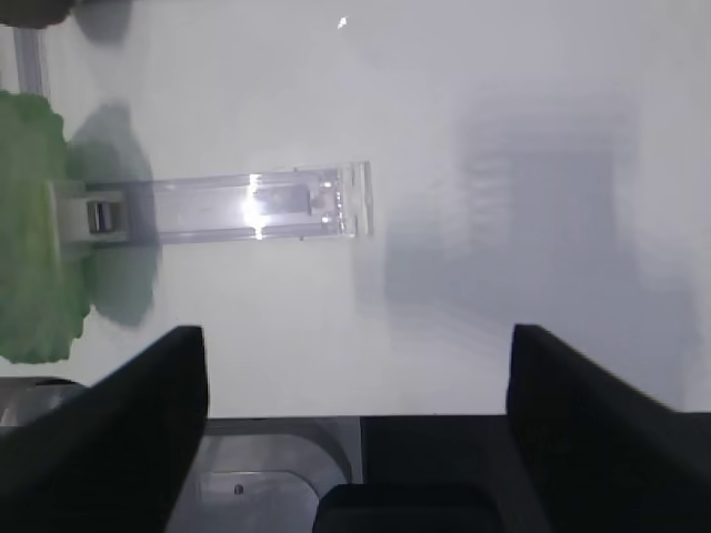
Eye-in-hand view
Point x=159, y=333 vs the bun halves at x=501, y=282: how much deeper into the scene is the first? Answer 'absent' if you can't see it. absent
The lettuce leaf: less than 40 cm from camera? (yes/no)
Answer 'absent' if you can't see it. Yes
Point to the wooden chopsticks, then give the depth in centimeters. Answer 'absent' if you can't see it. absent
